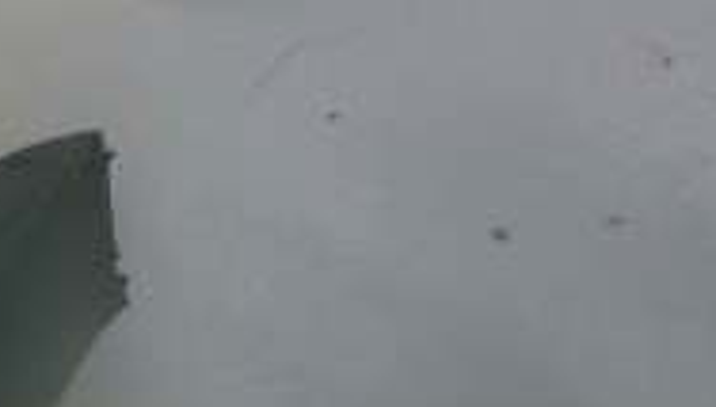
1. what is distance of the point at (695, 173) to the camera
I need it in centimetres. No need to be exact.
roughly 16cm
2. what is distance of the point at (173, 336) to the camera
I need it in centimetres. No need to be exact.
roughly 15cm
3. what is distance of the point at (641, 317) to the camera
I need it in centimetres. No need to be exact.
roughly 14cm
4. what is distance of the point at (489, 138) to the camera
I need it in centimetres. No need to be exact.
roughly 17cm
